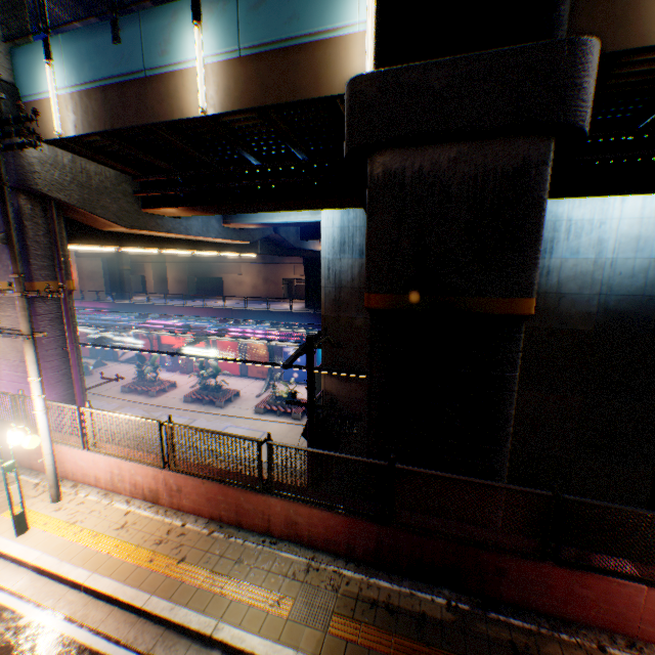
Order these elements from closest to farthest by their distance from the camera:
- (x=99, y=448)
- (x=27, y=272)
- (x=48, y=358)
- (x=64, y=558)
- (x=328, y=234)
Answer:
(x=64, y=558) → (x=99, y=448) → (x=27, y=272) → (x=48, y=358) → (x=328, y=234)

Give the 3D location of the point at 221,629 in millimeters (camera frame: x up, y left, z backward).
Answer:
(-4805, 1683, -5203)

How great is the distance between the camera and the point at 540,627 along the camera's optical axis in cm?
525

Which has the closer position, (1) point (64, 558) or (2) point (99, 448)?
(1) point (64, 558)

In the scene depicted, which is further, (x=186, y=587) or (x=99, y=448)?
(x=99, y=448)

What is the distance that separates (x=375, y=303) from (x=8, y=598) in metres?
8.71

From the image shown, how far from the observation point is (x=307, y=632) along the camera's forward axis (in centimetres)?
517

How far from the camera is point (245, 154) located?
1052 cm

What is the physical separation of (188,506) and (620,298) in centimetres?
1721

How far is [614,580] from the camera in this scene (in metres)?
5.01

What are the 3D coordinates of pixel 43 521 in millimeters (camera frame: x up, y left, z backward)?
(-4360, 6385, -7363)

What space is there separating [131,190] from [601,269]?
19229 millimetres

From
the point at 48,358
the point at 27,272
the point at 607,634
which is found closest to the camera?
the point at 607,634

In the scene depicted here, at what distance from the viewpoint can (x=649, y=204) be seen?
12656mm

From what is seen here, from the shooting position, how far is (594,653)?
4910mm

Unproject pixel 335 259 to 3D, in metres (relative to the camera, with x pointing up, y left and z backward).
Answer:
(3.50, -0.39, -16.84)

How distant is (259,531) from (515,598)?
4.87 meters

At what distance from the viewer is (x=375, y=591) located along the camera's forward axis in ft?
19.1

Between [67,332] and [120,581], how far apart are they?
8.93m

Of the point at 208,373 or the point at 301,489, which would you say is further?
the point at 208,373

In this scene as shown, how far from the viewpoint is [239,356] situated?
33875 millimetres

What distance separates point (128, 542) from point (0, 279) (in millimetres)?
9551

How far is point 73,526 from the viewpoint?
723cm
